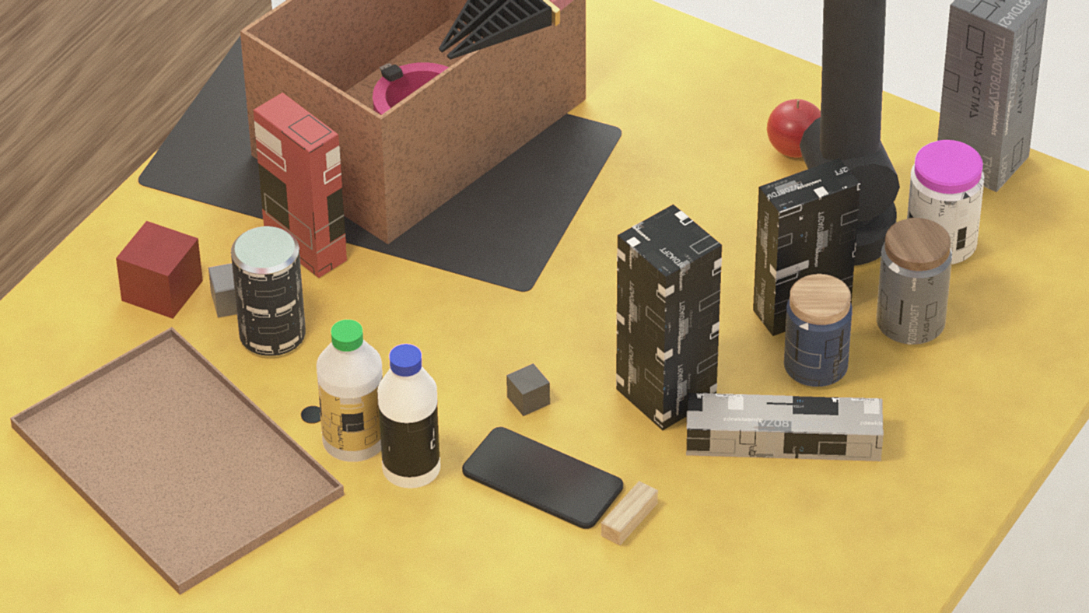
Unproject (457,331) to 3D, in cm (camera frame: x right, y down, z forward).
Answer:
(-8.6, 2.5, 348.0)

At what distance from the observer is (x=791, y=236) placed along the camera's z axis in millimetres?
3383

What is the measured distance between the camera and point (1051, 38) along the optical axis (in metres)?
4.792

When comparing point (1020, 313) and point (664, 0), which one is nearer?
point (1020, 313)

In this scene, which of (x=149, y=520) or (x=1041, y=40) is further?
(x=1041, y=40)

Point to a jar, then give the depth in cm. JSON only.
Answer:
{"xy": [817, 331], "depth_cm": 336.0}

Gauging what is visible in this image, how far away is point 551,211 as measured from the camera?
3.600m

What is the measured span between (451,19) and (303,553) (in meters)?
0.774

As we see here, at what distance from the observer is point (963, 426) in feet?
11.096

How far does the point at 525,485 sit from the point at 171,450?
344 mm

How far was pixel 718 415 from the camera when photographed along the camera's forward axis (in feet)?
10.969

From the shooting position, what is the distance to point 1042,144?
15.222 feet

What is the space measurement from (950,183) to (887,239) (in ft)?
0.351

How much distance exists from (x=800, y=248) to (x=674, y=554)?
13.42 inches

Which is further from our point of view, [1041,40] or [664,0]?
[664,0]

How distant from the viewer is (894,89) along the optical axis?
472.1 cm

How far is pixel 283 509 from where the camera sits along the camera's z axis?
3.309m

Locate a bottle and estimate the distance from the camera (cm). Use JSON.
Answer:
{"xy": [349, 394], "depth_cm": 329.0}

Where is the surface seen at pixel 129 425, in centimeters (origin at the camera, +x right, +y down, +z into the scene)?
(-40.1, 11.5, 338.8)
